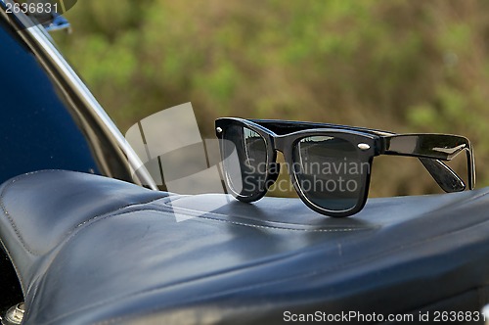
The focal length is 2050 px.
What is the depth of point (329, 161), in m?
1.022
